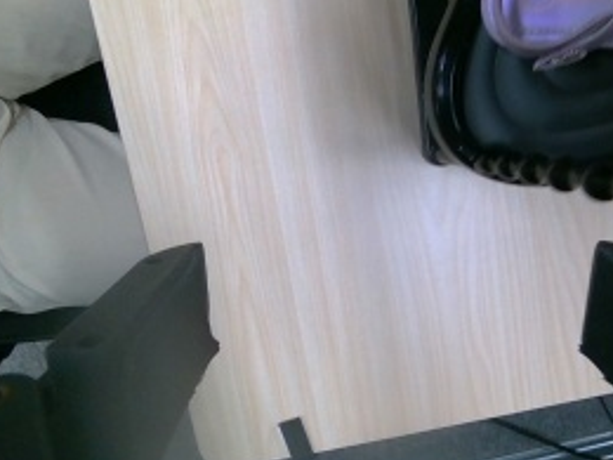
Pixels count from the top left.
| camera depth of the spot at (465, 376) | 45.6 centimeters |
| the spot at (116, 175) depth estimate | 52.9 centimeters |
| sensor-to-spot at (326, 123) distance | 41.0 centimeters |
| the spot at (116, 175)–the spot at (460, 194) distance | 33.6 centimeters |
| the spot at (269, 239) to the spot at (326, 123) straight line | 10.5 centimeters |
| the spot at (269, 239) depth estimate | 42.9 centimeters |
